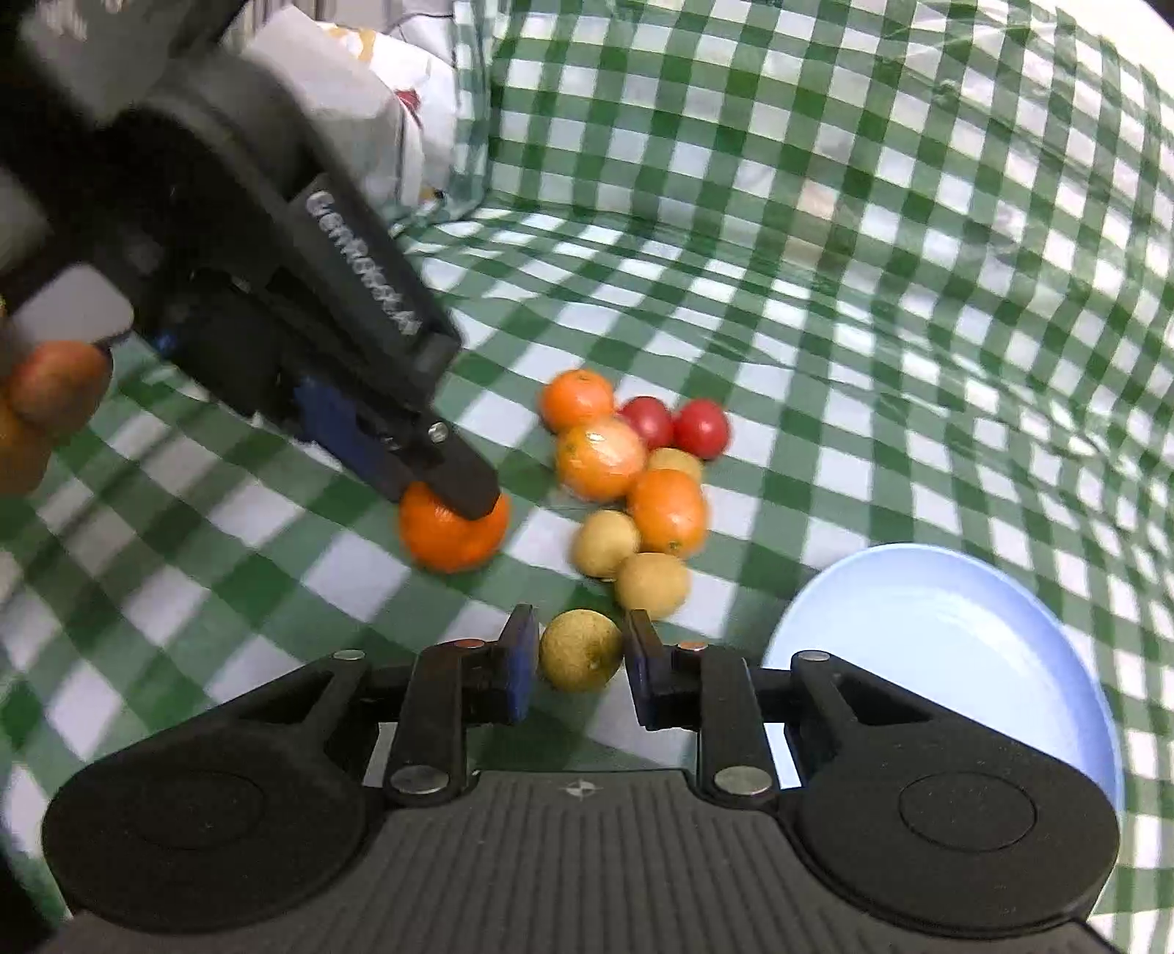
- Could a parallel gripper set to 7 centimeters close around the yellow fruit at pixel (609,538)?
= Yes
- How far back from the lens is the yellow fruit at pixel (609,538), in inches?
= 8.5
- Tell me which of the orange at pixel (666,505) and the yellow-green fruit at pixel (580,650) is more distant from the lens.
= orange
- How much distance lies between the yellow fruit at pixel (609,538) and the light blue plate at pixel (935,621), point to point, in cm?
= 16.1
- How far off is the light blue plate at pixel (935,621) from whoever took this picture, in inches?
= 8.4
